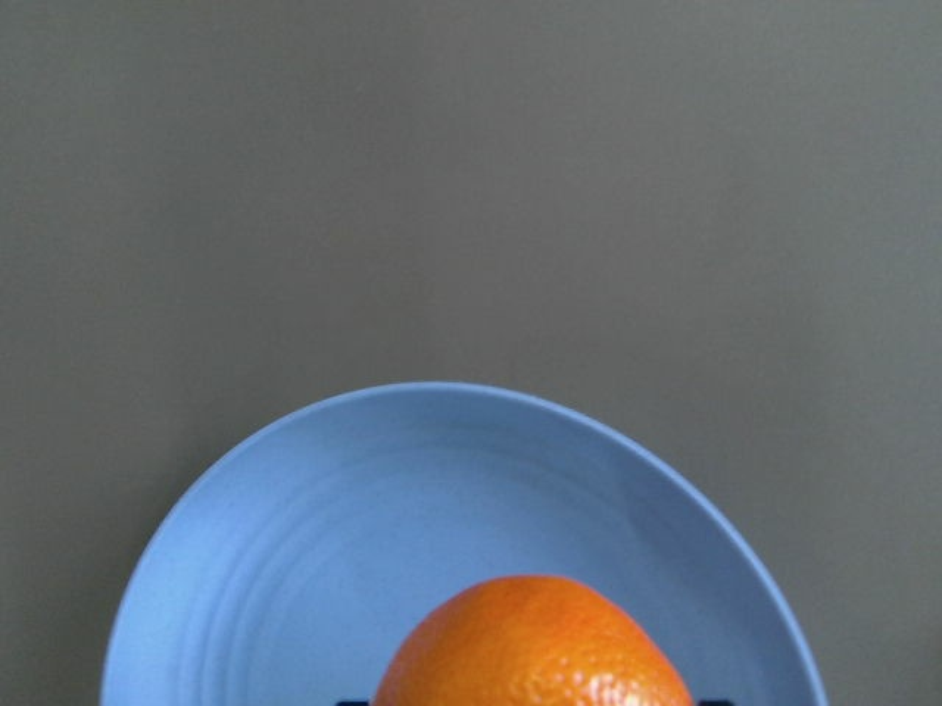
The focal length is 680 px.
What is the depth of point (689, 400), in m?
0.225
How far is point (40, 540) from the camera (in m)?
0.268
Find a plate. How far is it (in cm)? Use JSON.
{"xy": [280, 587], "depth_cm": 24.2}
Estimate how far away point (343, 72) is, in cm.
25.7
